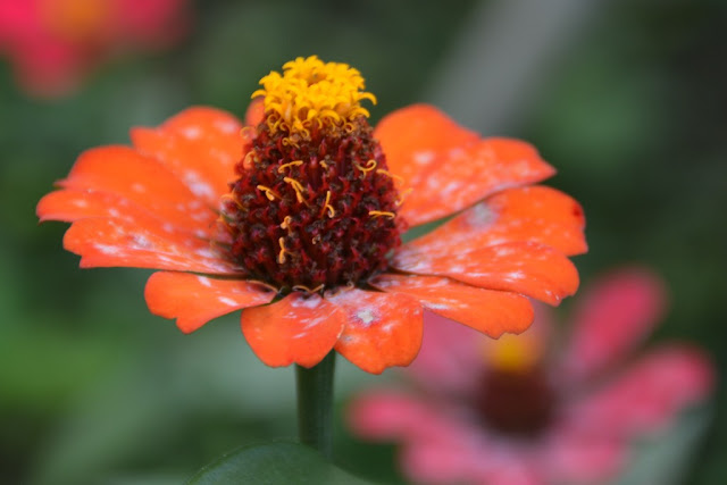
1. The flower center at <311, 185> — depth?
[A] 0.35 m
[B] 0.17 m
[C] 0.08 m
[B] 0.17 m
2. The green flower stem at <316, 404> — depth?
[A] 0.15 m
[B] 0.26 m
[A] 0.15 m
3. The orange petal at <500, 267> — depth?
[A] 0.26 m
[B] 0.10 m
[C] 0.16 m
[C] 0.16 m
4. The orange zinnia flower at <324, 219> — depth?
[A] 0.72 m
[B] 0.35 m
[C] 0.17 m
[C] 0.17 m
5. The spot at <378, 336> — depth?
[A] 0.08 m
[B] 0.15 m
[C] 0.05 m
[B] 0.15 m
